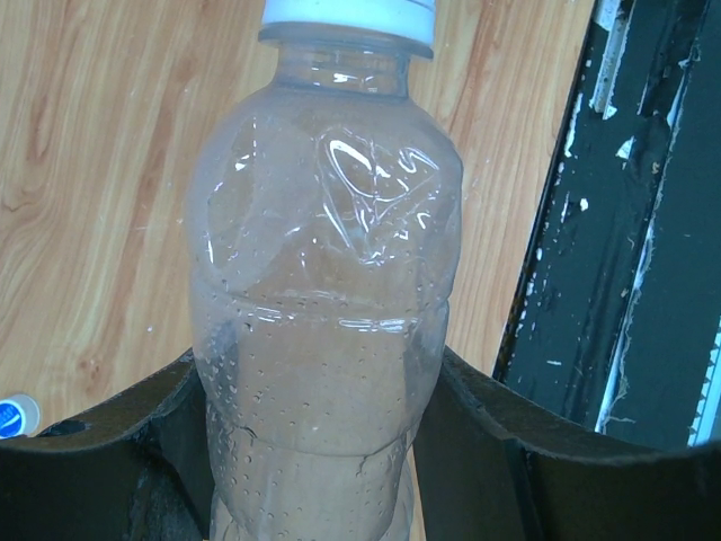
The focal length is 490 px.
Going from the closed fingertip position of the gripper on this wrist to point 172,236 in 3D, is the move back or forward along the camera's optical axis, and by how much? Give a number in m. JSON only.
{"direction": "forward", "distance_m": 0.190}

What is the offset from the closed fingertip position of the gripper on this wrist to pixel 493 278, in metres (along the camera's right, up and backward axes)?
(0.099, 0.013, -0.179)

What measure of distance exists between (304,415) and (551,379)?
28.4 cm

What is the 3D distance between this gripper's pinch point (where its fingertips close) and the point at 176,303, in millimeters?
224

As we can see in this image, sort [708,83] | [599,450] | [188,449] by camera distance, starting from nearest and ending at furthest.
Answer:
[599,450] → [188,449] → [708,83]

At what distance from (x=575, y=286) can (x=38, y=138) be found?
0.395 metres

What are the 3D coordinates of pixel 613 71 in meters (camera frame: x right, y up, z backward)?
(0.165, 0.130, -0.329)

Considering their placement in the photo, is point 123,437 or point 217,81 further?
point 217,81

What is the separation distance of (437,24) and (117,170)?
0.247 metres

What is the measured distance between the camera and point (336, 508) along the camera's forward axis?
8.3 cm

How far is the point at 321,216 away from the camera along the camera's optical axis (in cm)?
7.3

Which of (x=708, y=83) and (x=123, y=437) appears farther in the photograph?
(x=708, y=83)

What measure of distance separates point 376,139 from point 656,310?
0.309 metres

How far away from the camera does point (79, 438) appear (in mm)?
63

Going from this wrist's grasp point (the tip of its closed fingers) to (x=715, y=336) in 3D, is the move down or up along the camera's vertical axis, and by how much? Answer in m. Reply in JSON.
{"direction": "down", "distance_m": 0.022}

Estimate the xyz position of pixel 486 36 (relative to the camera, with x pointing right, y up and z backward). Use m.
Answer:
(0.084, 0.157, -0.333)

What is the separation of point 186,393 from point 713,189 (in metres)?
0.352

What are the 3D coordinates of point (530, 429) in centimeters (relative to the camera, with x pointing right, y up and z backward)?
(2.6, -2.4, -7.6)

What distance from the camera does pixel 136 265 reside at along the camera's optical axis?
34.0 centimetres

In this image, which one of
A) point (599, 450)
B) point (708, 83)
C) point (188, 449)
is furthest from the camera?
point (708, 83)

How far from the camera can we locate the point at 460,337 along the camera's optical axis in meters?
0.328

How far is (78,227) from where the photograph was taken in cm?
34.3

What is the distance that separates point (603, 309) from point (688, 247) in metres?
0.065

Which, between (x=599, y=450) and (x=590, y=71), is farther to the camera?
(x=590, y=71)

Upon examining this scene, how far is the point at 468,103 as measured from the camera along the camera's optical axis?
0.332m

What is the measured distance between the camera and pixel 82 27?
1.138 ft

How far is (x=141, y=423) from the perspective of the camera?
0.073 metres
